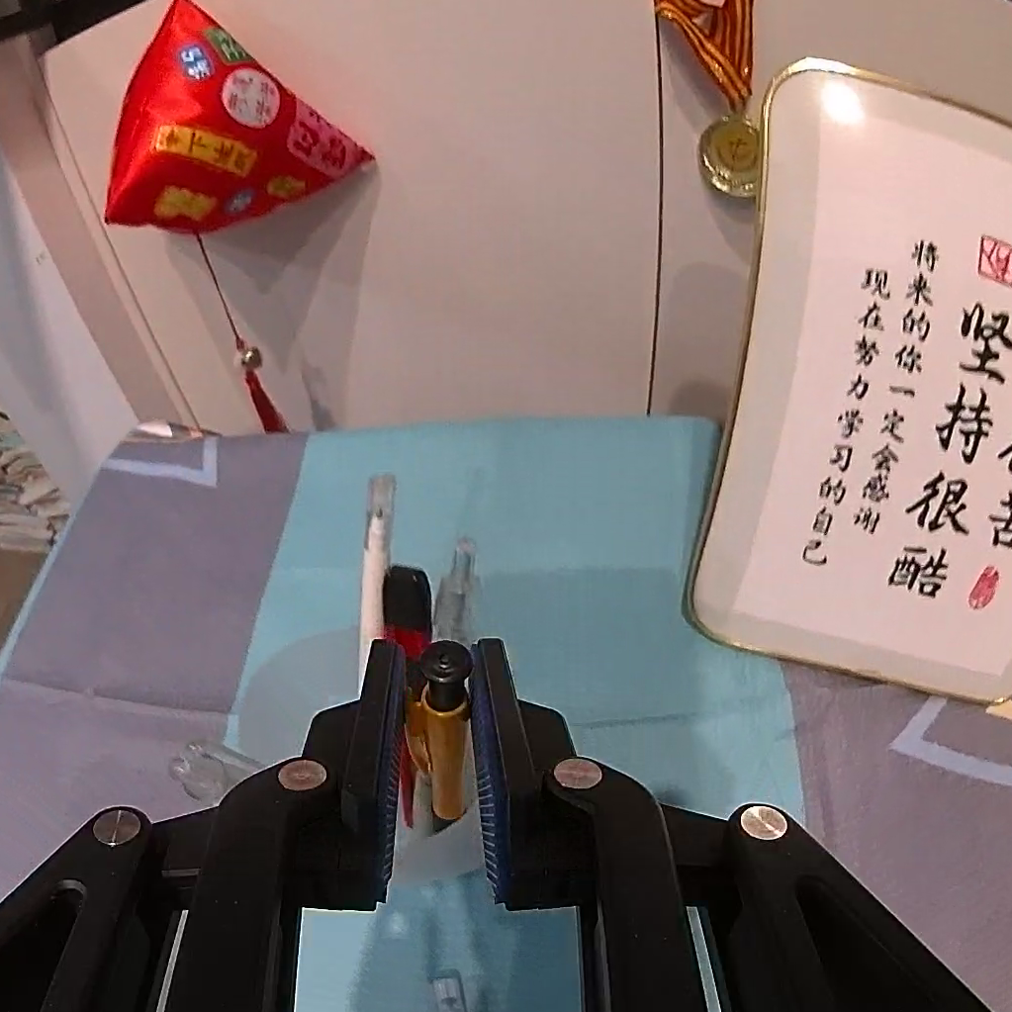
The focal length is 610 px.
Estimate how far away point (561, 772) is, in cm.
7.9
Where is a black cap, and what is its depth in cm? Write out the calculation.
Location: (447, 661)
Endpoints: (446, 641), (446, 711)
Span in pixels = 711 - 641 = 70 px
Actual span ~ 1.4 cm
Depth = focal length * actual span / span in pixels = 610 * 1.4 / 70 = 12.2 cm
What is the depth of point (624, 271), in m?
0.481
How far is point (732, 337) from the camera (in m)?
0.509
